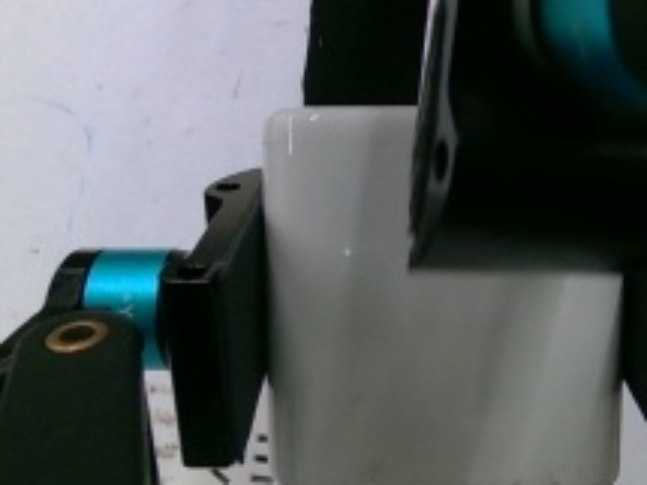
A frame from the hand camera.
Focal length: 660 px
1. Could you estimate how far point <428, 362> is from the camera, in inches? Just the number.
3.0
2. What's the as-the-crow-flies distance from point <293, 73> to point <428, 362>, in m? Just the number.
0.252
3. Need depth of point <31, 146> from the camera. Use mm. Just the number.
317
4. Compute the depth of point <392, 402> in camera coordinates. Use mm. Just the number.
78
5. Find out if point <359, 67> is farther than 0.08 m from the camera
yes
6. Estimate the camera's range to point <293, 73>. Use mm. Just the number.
309
